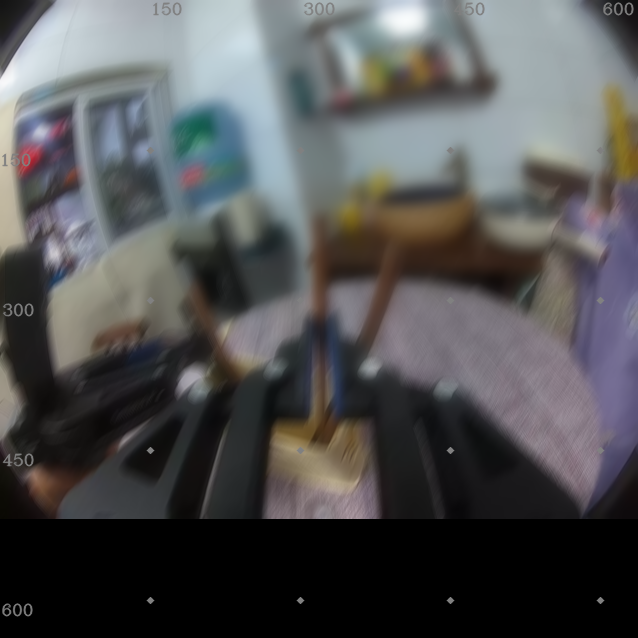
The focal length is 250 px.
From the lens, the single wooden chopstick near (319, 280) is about 118 mm away.
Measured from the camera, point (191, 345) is 143 mm away.
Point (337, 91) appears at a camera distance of 895 mm.
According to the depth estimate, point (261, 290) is 926 mm from the camera.
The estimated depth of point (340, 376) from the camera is 78 mm.
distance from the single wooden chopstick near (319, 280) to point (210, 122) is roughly 851 mm
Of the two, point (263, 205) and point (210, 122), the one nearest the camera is point (210, 122).
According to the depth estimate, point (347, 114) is 1000 mm from the camera.
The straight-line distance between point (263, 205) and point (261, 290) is 331 mm.
